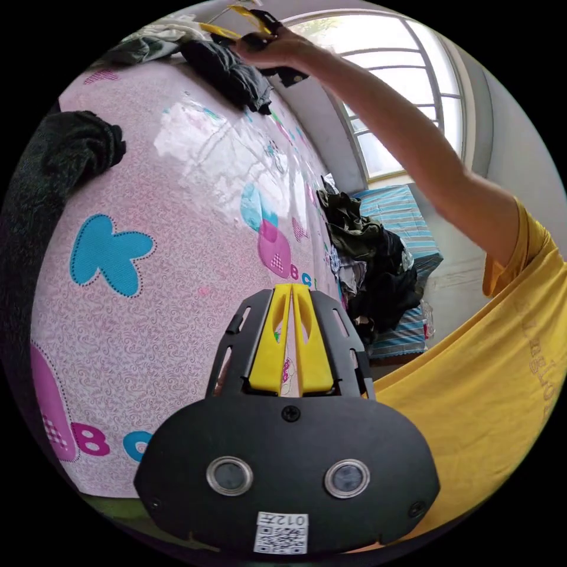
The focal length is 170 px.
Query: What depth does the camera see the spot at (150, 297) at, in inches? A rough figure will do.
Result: 5 in
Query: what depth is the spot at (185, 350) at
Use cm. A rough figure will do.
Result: 15 cm
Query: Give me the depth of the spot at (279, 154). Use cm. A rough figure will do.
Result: 48 cm
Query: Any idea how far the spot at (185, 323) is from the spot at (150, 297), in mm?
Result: 47 mm
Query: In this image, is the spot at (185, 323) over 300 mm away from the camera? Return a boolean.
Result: false
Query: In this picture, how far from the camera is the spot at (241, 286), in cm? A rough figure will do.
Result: 24 cm
